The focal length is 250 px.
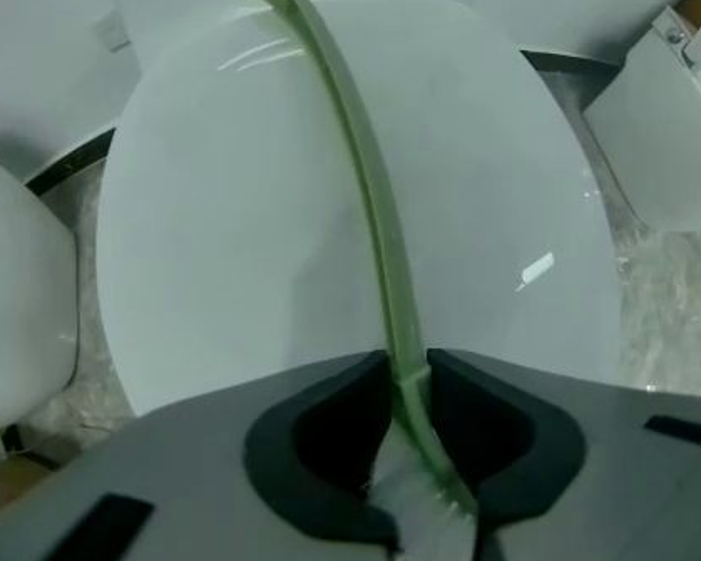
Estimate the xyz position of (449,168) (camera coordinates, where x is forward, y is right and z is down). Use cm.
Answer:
(13.7, 6.0, -6.9)

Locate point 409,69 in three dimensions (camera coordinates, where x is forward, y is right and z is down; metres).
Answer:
(0.139, 0.036, -0.151)

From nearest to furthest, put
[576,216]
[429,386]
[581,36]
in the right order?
1. [429,386]
2. [576,216]
3. [581,36]

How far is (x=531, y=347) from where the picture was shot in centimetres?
13.3

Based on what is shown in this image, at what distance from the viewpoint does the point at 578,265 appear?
0.13m

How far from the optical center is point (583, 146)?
1.813 feet

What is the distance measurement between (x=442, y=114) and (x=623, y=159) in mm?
935

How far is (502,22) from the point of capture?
0.39 metres

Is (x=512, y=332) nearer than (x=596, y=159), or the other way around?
(x=512, y=332)

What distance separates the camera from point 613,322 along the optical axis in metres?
0.13

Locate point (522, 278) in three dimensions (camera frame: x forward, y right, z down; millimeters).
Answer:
(133, 105, 3)

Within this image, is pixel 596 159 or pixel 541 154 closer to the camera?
pixel 541 154

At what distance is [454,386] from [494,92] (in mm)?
196

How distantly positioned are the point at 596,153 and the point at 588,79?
399 millimetres

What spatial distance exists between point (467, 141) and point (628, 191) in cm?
95.7

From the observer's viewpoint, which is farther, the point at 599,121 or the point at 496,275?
the point at 599,121

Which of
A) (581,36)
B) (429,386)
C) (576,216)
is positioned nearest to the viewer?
(429,386)

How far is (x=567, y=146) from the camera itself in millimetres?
126

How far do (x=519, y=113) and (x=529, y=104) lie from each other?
1.6 cm

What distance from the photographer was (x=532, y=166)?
0.431ft

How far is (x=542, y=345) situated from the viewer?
0.13 m

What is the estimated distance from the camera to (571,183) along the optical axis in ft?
0.42

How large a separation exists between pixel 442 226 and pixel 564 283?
9.4 centimetres
